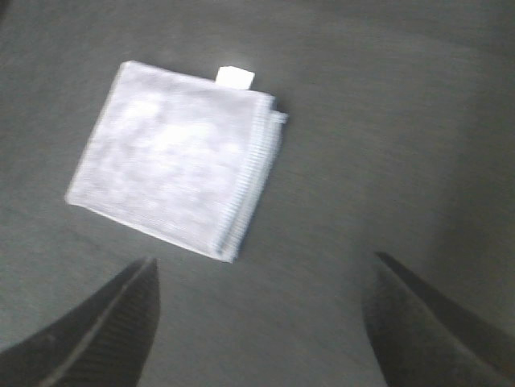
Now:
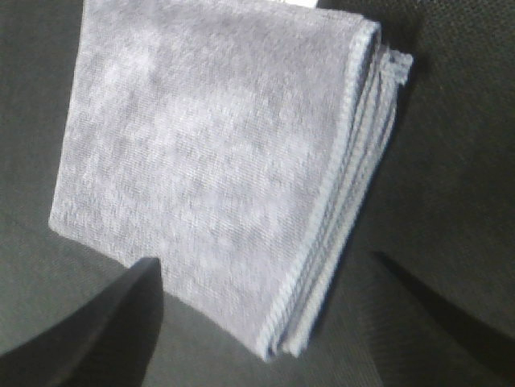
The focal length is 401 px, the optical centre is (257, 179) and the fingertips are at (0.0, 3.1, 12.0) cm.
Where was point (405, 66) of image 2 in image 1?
[285, 117]
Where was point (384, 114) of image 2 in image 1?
[275, 136]
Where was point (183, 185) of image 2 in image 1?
[170, 170]
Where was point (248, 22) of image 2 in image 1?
[212, 93]
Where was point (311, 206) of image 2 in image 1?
[237, 175]
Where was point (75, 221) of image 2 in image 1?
[89, 195]
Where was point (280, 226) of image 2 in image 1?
[224, 186]
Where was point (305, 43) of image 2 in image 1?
[240, 103]
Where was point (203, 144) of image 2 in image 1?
[184, 149]
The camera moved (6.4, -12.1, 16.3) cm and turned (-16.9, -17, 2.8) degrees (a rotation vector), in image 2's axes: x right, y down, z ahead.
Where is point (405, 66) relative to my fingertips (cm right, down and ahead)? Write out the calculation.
Same point in image 1: (285, 117)
Lens distortion: small
Corrected for the turn = (285, 117) rotated by (16.9, 17, -2.8) degrees = (414, -29)
Parallax in y = -29 - 66 = -95 px
Pixels from centre = -29 - 179 = -208 px
Depth = (focal length × move down - pixels from centre × move ahead) / parallax = (401 × (-12.1) - (-208) × 16.3) / (-95) = (-4852.1 - (-3390.4)) / (-95) = -1461.7 / (-95) = 15.4 cm
Right of the camera = (x - centre x) × depth / focal length = (405 - 257) × 15.4 / 401 = 5.7 cm
Down from the camera = (y - centre y) × depth / focal length = (66 - 179) × 15.4 / 401 = -4.3 cm
Offset = (right, down, depth) - fingertips = (5.7, -4.3, 15.4) - (0.0, 3.1, 12.0) = (5.7, -7.4, 3.4) cm
Between the fingers? no
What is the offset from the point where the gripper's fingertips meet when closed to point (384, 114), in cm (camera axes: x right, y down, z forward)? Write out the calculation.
Same point in image 1: (275, 136)
Lens distortion: small
Corrected for the turn = (275, 136) rotated by (16.9, 17, -2.8) degrees = (402, -3)
Parallax in y = -3 - 114 = -117 px
Pixels from centre = -3 - 179 = -182 px
Depth = (focal length × move down - pixels from centre × move ahead) / parallax = (401 × (-12.1) - (-182) × 16.3) / (-117) = (-4852.1 - (-2966.6)) / (-117) = -1885.5 / (-117) = 16.1 cm
Right of the camera = (x - centre x) × depth / focal length = (384 - 257) × 16.1 / 401 = 5.1 cm
Down from the camera = (y - centre y) × depth / focal length = (114 - 179) × 16.1 / 401 = -2.6 cm
Offset = (right, down, depth) - fingertips = (5.1, -2.6, 16.1) - (0.0, 3.1, 12.0) = (5.1, -5.7, 4.1) cm
Between the fingers? no
